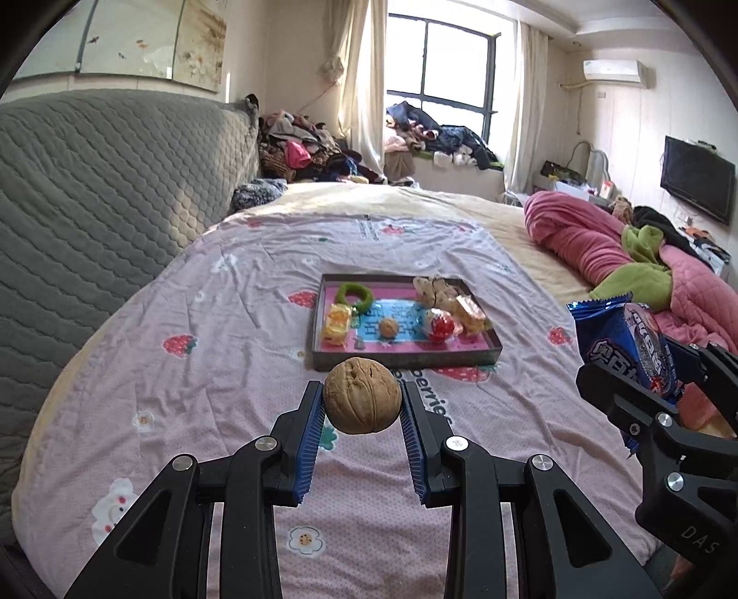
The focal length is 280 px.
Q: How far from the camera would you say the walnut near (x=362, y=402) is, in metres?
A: Approximately 0.103 m.
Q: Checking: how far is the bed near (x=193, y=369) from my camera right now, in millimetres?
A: Approximately 370 mm.
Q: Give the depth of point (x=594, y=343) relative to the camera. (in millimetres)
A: Approximately 97 mm.
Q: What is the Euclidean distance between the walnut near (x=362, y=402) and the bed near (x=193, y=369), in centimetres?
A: Approximately 37.3 cm.
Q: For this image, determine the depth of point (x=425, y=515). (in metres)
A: Approximately 0.231 m.
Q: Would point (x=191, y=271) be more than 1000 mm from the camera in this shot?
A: No.
